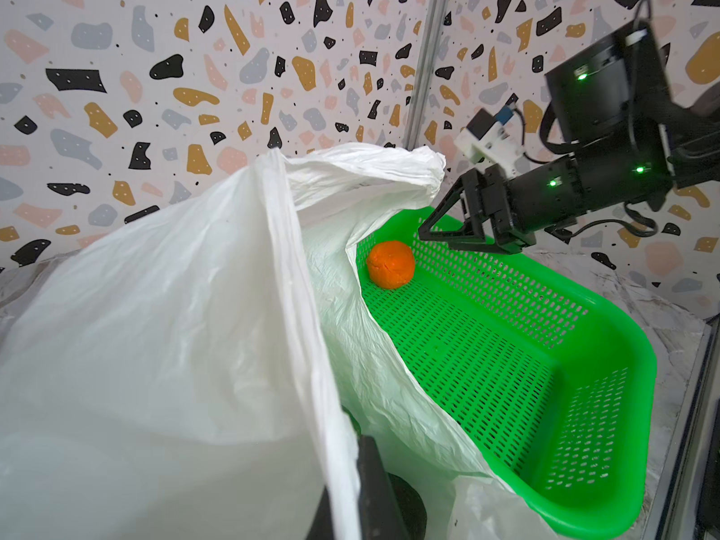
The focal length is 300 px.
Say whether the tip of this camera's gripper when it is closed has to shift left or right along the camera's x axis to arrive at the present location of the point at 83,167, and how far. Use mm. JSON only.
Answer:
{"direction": "left", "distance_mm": 386}

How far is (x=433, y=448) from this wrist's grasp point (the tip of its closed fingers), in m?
0.182

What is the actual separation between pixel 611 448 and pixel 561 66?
30.5cm

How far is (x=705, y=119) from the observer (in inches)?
8.31

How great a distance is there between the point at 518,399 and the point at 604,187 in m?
0.246

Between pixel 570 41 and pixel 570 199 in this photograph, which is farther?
pixel 570 41

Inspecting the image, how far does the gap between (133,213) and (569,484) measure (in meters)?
0.658

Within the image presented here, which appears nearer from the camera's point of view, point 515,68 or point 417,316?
point 417,316

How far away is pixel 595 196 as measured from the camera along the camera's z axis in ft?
0.879

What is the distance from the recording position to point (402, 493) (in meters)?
0.249

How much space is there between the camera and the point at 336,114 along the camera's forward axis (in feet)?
2.192

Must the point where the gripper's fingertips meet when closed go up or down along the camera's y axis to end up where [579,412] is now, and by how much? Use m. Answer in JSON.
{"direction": "down", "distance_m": 0.096}

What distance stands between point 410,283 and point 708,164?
331mm

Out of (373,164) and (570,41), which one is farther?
(570,41)

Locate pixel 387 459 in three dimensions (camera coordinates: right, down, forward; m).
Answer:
(0.025, 0.162, 0.271)

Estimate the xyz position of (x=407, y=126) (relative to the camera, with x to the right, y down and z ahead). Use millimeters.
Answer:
(130, -362, 826)

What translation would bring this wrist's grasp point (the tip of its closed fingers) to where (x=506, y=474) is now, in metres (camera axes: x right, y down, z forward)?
(0.107, 0.087, 0.123)

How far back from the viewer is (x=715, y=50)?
0.437 meters

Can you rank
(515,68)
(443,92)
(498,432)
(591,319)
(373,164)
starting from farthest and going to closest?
1. (443,92)
2. (515,68)
3. (591,319)
4. (498,432)
5. (373,164)

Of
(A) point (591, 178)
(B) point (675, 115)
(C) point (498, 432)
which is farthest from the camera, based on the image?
(C) point (498, 432)

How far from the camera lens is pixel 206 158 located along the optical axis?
532 millimetres

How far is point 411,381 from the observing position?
250mm

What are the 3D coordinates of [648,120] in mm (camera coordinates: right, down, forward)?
(222, -107, 234)

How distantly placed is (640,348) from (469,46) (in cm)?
64.4

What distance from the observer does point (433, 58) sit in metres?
0.735

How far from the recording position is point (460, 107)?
2.397 ft

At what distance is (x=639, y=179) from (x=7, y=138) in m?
0.664
